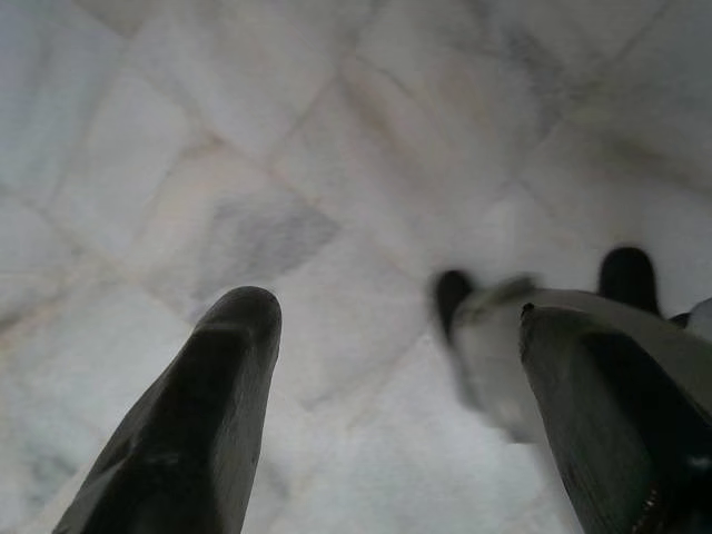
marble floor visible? Yes
